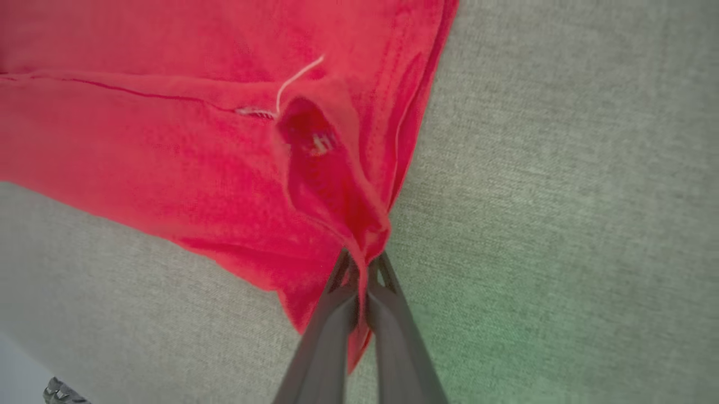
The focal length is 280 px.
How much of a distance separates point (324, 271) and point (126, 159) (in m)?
0.116

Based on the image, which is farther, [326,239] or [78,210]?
[78,210]

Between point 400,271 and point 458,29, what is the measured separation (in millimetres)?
95

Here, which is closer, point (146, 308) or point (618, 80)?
point (618, 80)

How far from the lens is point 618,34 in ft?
0.304

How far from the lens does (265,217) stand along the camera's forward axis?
0.115 m

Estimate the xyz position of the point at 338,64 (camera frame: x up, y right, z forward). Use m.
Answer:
(0.052, -0.007, 0.105)

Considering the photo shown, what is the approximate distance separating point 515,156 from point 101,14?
0.206 meters

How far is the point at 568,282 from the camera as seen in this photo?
3.74 inches

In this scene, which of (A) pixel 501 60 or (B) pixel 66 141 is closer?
(A) pixel 501 60

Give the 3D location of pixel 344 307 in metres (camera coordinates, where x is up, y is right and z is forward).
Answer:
(-0.027, -0.003, 0.071)

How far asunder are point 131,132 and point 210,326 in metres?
0.102

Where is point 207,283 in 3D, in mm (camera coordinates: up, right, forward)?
(-38, -69, 128)

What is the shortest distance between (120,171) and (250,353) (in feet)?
0.360

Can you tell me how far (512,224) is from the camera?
0.324 feet

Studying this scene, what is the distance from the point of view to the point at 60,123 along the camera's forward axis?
0.145 metres

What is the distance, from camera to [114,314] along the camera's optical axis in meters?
0.145

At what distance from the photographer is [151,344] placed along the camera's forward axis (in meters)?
0.140

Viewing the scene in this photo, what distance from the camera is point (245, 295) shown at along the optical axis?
123 millimetres

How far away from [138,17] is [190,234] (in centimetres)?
11.0

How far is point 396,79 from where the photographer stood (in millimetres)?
100
